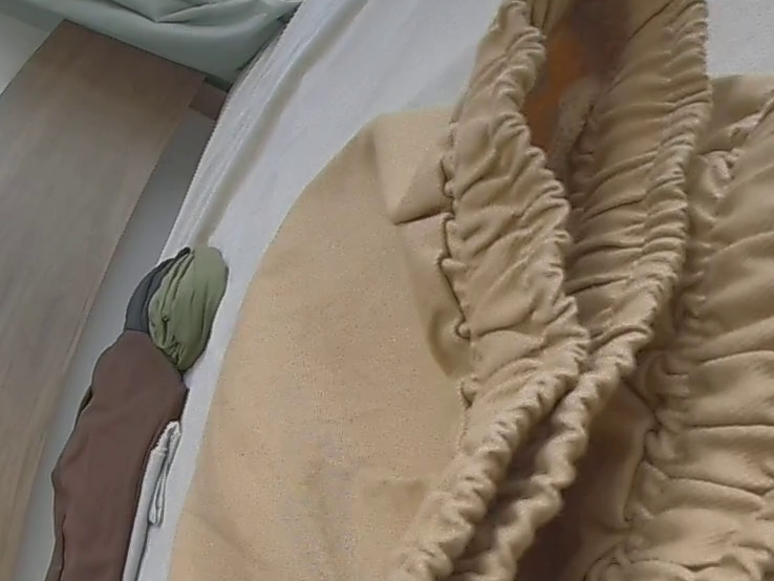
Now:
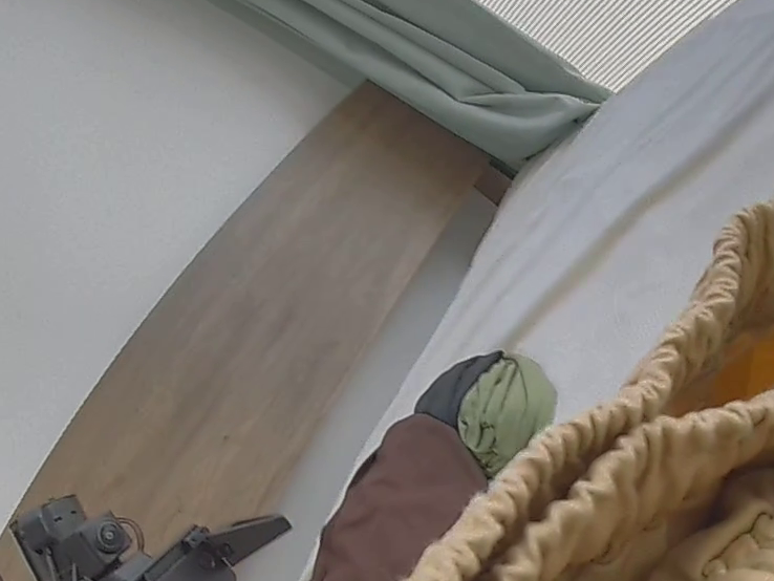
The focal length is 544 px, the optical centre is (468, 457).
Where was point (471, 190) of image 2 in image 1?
[187, 111]
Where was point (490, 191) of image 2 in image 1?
[206, 108]
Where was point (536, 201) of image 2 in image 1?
[241, 103]
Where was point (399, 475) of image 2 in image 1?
[107, 397]
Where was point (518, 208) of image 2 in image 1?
[228, 115]
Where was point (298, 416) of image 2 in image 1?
[38, 380]
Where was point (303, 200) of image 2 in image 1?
[7, 157]
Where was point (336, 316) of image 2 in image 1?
[58, 267]
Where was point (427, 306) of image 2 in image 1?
[156, 238]
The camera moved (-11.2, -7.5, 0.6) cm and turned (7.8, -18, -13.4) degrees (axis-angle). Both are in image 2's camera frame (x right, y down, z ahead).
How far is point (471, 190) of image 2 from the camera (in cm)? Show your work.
Same point in image 1: (187, 111)
Lens distortion: too large to triangulate
Depth by eye ≈ 130.1 cm
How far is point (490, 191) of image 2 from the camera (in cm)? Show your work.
Same point in image 1: (206, 108)
Lens distortion: too large to triangulate
Depth by eye ≈ 134.9 cm
